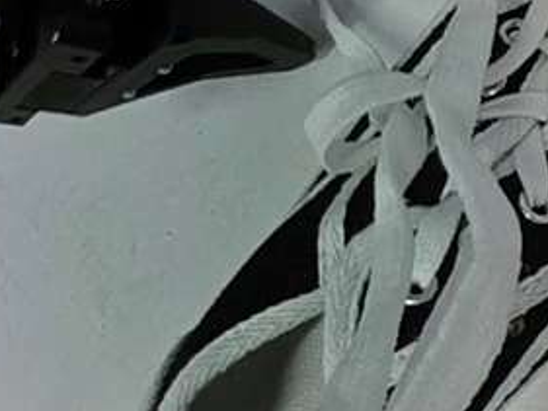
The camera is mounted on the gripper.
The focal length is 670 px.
distance camera to pixel (342, 281): 154mm.
pixel (139, 166) camera distance: 258mm.
nearer item, pixel (256, 334) vs pixel (535, 184): Pixel (535, 184).
distance camera to pixel (8, 324): 284mm.
line length pixel (535, 184) to pixel (256, 334): 73mm.
camera-to-pixel (365, 59) distance: 212mm.
pixel (332, 131) distance from lens: 156mm.
